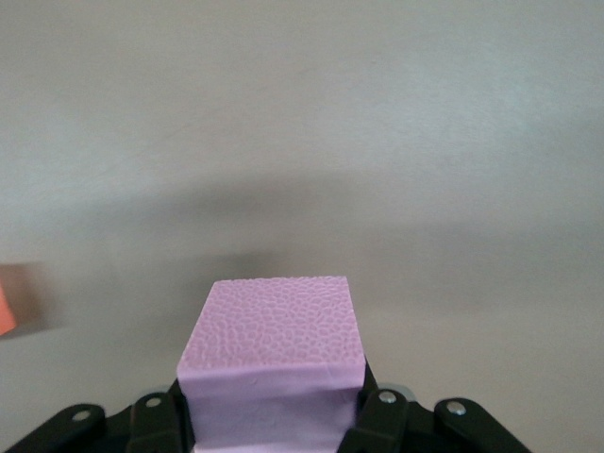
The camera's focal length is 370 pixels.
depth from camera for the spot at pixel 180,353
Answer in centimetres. approx. 32.4 cm
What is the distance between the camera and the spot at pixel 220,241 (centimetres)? approx. 30.2 cm
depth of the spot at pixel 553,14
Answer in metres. approx. 0.255 m
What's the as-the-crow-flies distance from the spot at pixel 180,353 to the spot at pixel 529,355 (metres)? approx. 0.300 m
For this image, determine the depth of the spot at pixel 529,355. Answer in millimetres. approx. 303 mm
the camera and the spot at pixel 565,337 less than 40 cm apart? yes
